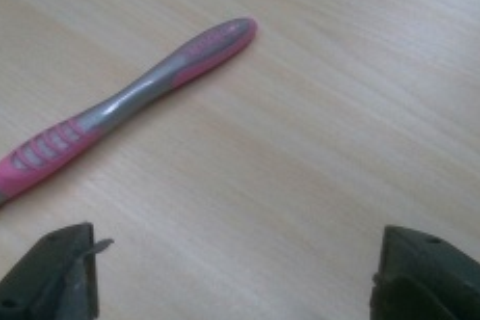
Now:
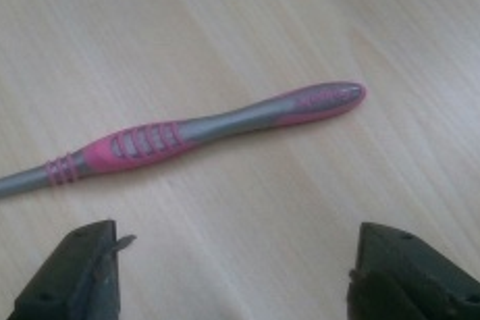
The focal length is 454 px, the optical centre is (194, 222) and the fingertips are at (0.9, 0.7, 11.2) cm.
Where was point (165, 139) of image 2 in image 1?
[65, 137]
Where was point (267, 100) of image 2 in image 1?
[157, 65]
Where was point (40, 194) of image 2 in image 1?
out of view
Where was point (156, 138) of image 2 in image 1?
[56, 139]
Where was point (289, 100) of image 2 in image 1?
[179, 56]
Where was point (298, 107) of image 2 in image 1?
[190, 58]
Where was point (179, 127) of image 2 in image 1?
[76, 121]
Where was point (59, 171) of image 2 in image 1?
out of view
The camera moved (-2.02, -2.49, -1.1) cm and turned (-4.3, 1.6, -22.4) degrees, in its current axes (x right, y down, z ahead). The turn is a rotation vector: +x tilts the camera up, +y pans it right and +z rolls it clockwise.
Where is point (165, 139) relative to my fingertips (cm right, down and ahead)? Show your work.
In image 1: (65, 137)
Lens distortion: small
With the camera's turn undone = (65, 137) rotated by (4.3, -1.6, 22.4) degrees = (99, 54)
Parallax in y = 54 − 139 = -85 px
Pixels from centre = 54 − 222 = -168 px
Depth = (focal length × move down − pixels from centre × move ahead) ÷ parallax = (454 × (-2.49) − (-168) × (-1.1)) ÷ (-85) = (-1130.46 − 184.8) ÷ (-85) = -1315.26 ÷ (-85) = 15.5 cm
Right of the camera = (x − centre x) × depth ÷ focal length = (165 − 194) × 15.5 ÷ 454 = -1.0 cm
Down from the camera = (y − centre y) × depth ÷ focal length = (139 − 222) × 15.5 ÷ 454 = -2.8 cm
From the fingertips = (right, down, depth) − fingertips = (-1.0, -2.8, 15.5) − (0.9, 0.7, 11.2) = (-1.9, -3.5, 4.3) cm
Would the fingertips close on that exact spot? no
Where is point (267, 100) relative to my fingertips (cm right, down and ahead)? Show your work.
In image 1: (157, 65)
Lens distortion: small
With the camera's turn undone = (157, 65) rotated by (4.3, -1.6, 22.4) degrees = (215, 22)
Parallax in y = 22 − 100 = -78 px
Pixels from centre = 22 − 222 = -200 px
Depth = (focal length × move down − pixels from centre × move ahead) ÷ parallax = (454 × (-2.49) − (-200) × (-1.1)) ÷ (-78) = (-1130.46 − 220) ÷ (-78) = -1350.46 ÷ (-78) = 17.3 cm
Right of the camera = (x − centre x) × depth ÷ focal length = (267 − 194) × 17.3 ÷ 454 = 2.8 cm
Down from the camera = (y − centre y) × depth ÷ focal length = (100 − 222) × 17.3 ÷ 454 = -4.6 cm
From the fingertips = (right, down, depth) − fingertips = (2.8, -4.6, 17.3) − (0.9, 0.7, 11.2) = (1.9, -5.3, 6.1) cm
Would the fingertips close on that exact spot? no
